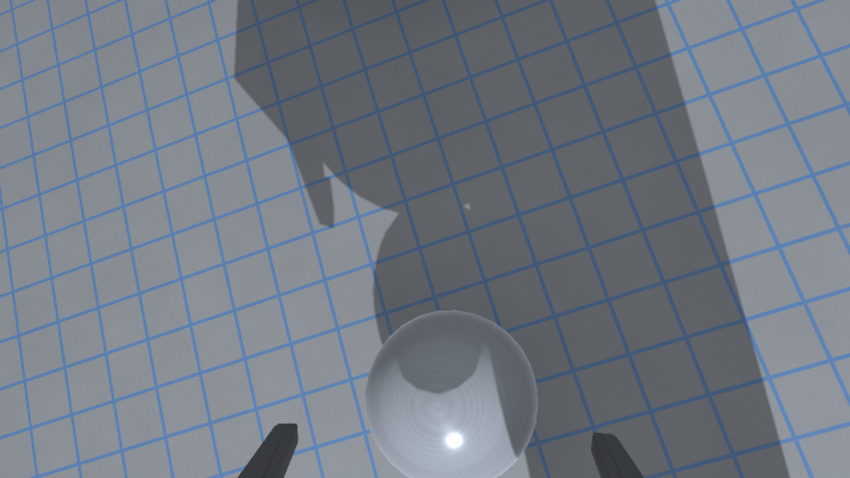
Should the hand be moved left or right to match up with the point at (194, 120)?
left
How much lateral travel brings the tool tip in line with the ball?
0.2 centimetres to the right
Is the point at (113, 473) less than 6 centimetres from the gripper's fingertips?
nope
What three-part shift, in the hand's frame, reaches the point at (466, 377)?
0.5 centimetres to the right / 0.9 centimetres up / 0.8 centimetres forward
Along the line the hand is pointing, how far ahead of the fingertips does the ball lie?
0.5 centimetres
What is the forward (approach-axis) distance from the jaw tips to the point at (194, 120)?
9.4 centimetres
